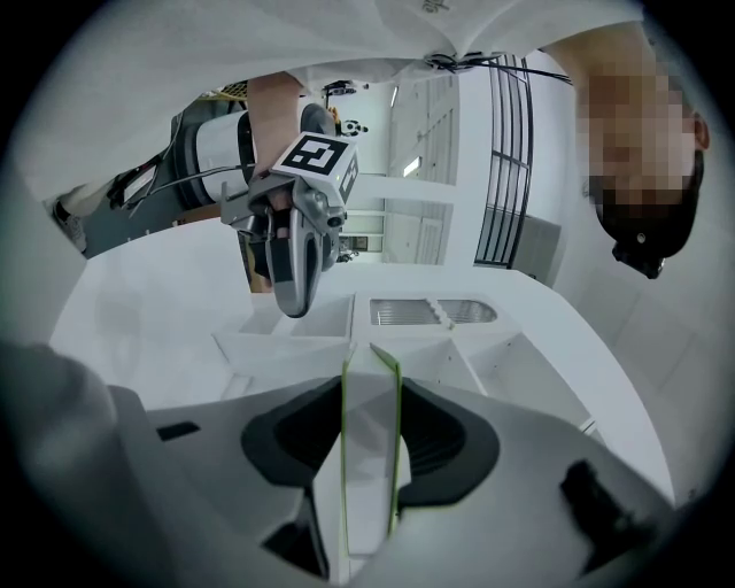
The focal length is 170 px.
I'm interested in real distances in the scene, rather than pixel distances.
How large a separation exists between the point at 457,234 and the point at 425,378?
1984 mm

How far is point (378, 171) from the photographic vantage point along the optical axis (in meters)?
5.75

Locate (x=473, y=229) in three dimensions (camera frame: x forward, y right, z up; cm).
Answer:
(198.1, 134.0, 81.1)

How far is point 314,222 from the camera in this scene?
188mm

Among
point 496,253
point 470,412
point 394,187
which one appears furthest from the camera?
point 496,253

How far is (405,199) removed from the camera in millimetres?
1816

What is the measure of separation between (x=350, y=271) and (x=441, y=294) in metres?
1.17

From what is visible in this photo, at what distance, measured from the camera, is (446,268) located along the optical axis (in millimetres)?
2094

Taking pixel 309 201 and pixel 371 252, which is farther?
pixel 371 252

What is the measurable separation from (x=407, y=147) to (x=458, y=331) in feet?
16.29

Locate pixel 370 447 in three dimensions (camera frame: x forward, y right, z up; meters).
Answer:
(0.084, 0.000, -0.093)

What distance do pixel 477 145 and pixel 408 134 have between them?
2998 mm

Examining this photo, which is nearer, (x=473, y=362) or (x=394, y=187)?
(x=473, y=362)

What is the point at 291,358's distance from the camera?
1.735 feet

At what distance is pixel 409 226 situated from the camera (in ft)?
12.17

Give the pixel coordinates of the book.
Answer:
[371, 459]

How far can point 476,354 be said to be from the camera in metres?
0.56

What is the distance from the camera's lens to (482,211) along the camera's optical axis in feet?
6.18
